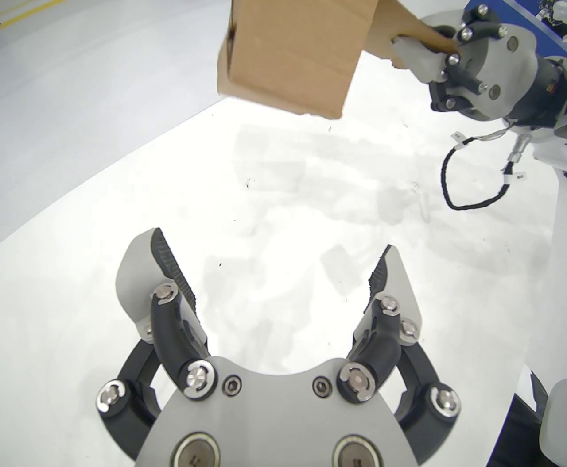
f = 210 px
> Checking: how far is the spot at pixel (269, 143) from my camera right now? A rough figure will do.
about 0.31 meters
> Tell me how far into the scene the spot at pixel (479, 42) sits, measured from the camera. A rough figure will do.
about 0.15 meters
> how far apart the spot at pixel (150, 187) and the carton at (292, 53)
A rough figure will do.
about 0.22 meters
